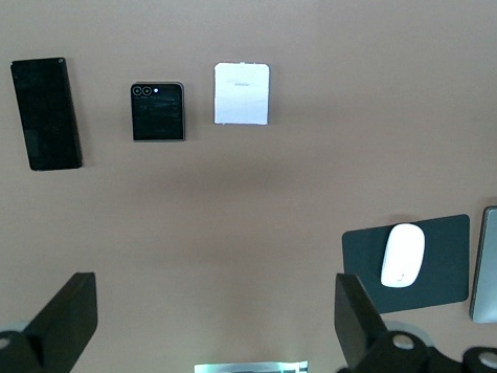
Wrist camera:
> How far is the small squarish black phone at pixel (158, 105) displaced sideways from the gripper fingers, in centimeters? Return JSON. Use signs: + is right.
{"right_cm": -10.6}
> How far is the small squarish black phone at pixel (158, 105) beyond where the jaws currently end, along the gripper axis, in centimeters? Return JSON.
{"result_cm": 40.6}
